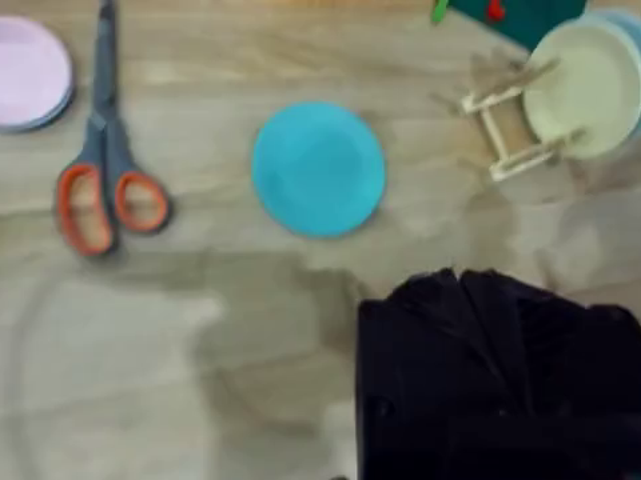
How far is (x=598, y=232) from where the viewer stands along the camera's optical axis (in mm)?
477

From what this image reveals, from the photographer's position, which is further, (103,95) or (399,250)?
(399,250)

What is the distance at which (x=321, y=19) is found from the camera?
439 mm

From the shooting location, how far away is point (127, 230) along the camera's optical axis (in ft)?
1.233

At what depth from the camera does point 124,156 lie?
14.77 inches

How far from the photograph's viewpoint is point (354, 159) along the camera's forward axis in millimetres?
422

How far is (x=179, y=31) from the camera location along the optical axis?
0.409 m

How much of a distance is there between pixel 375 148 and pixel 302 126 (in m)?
0.067

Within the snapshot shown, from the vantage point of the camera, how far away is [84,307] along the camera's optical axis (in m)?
0.362

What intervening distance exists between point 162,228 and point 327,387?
0.594 ft

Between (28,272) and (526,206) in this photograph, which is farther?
(526,206)

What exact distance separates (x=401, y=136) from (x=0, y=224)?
32.3cm

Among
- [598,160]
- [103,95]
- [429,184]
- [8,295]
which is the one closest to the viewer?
[8,295]

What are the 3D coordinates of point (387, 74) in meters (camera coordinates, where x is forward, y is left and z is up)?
(0.447, -0.063, 0.153)

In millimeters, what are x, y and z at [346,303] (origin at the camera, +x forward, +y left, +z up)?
(407, -22, -53)

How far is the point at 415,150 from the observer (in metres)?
0.443

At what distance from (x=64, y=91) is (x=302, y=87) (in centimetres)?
18.3

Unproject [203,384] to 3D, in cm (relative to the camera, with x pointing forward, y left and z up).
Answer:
(37.2, 8.8, -11.0)

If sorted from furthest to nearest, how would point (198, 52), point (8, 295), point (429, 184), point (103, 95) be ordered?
point (429, 184), point (198, 52), point (103, 95), point (8, 295)

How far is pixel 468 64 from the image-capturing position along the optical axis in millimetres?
468

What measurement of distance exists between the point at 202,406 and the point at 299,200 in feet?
0.581

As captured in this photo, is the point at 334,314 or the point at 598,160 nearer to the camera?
the point at 334,314

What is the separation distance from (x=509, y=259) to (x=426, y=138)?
13.8 cm
